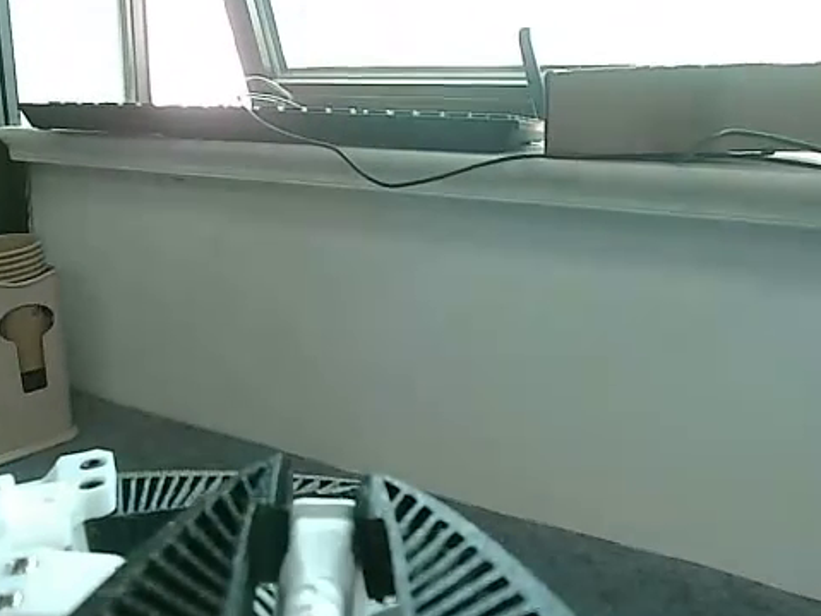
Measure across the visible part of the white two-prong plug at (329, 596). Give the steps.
True span ~ 1.3 cm
Edges: (278, 596), (367, 596)
Span in the image = 367 - 278 = 89 px
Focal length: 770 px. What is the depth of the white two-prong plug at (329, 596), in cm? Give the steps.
Distance from the camera = focal length * true span / span in the image = 770 * 1.3 / 89 = 11.2 cm
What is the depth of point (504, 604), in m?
0.089
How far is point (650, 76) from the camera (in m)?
0.436
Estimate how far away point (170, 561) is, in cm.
9.6
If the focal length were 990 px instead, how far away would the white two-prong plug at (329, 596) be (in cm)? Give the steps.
Distance from the camera = focal length * true span / span in the image = 990 * 1.3 / 89 = 14.5 cm
